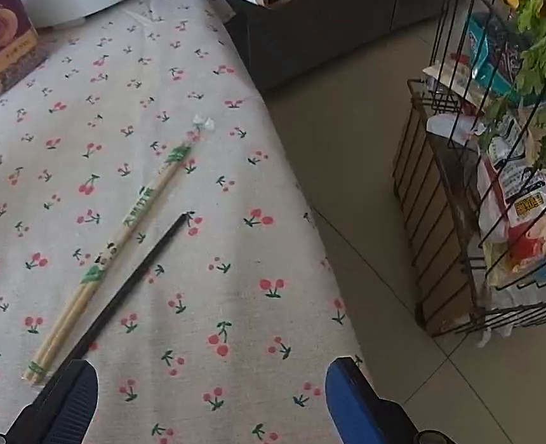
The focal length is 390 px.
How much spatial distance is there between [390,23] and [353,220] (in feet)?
1.629

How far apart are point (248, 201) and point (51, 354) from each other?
0.151 meters

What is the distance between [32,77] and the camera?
32.3 centimetres

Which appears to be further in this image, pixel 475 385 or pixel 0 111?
pixel 475 385

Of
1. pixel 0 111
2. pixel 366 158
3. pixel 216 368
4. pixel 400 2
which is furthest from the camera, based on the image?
pixel 400 2

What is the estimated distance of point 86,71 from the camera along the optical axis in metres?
0.322

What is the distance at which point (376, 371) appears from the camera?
49.5 centimetres

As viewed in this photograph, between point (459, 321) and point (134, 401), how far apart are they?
0.343 metres

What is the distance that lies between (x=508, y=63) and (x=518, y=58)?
13 mm

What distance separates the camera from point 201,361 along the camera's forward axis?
0.638 feet

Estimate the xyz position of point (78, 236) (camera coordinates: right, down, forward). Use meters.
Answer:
(-0.127, 0.008, 0.234)

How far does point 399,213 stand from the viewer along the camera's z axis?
60.6 cm

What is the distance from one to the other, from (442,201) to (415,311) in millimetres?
201

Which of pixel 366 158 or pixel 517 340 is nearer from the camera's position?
pixel 517 340

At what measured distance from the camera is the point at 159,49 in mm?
332

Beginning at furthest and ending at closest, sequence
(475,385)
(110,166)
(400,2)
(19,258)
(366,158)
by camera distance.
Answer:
(400,2) → (366,158) → (475,385) → (110,166) → (19,258)

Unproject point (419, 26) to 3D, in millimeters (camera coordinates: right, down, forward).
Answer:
(393, -509, 877)

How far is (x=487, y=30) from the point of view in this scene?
26.7 cm

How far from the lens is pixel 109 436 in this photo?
169 millimetres

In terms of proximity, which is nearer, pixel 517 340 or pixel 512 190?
pixel 512 190

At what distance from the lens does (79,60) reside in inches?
13.04

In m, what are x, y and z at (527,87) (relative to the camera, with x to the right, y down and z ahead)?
(0.137, -0.073, 0.167)

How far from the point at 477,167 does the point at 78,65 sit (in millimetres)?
390
